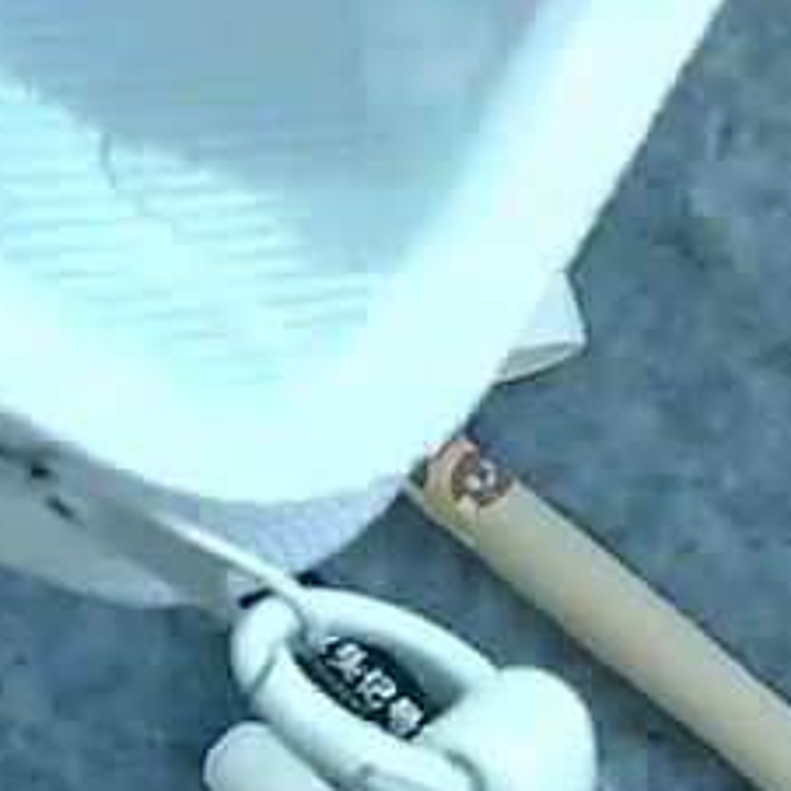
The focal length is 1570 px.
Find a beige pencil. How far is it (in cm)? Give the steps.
Location: (642, 631)
Opposite edges: (639, 691), (695, 623)
Apparent size = √((695 - 639)² + (691 - 623)²) = 88 px
Actual size ≈ 1.1 cm
Depth = focal length · actual size / apparent size = 1570 · 1.1 / 88 = 19.6 cm
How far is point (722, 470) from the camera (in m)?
0.206
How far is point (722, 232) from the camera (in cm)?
20.8
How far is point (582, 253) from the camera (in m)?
0.209
